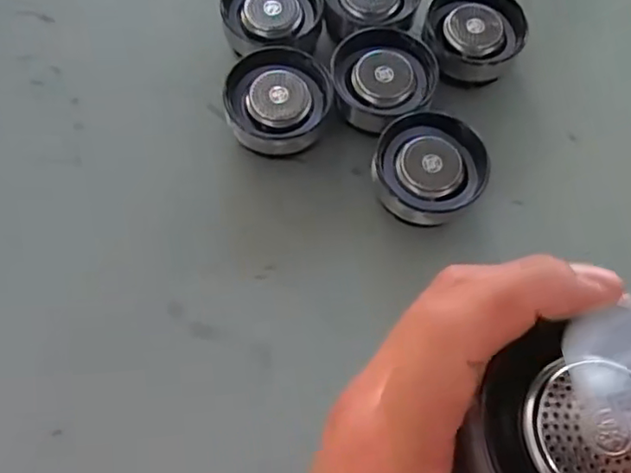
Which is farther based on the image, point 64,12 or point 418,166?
point 64,12

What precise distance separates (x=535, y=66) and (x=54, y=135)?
0.336 metres

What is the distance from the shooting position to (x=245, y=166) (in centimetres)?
39.6

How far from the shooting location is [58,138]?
0.406 m

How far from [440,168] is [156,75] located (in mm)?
206

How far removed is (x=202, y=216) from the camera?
0.385m

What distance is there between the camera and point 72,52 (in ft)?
1.409

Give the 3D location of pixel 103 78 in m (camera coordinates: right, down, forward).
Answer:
(-0.147, -0.110, 0.424)

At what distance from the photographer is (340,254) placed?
1.200 ft

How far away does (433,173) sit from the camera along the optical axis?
14.57 inches

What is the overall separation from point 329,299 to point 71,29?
0.270 m

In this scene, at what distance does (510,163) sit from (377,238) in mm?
110

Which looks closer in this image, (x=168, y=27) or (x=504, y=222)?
(x=504, y=222)

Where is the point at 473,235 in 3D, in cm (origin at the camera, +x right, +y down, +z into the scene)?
(9.9, -0.1, 38.3)

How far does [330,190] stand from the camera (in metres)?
0.383

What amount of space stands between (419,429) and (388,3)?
340 millimetres

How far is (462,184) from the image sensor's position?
37.5 cm

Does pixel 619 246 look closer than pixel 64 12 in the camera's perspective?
Yes

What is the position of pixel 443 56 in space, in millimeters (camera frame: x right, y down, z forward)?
(87, -122, 412)

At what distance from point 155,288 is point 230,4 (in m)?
0.196

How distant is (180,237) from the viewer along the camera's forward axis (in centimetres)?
38.0
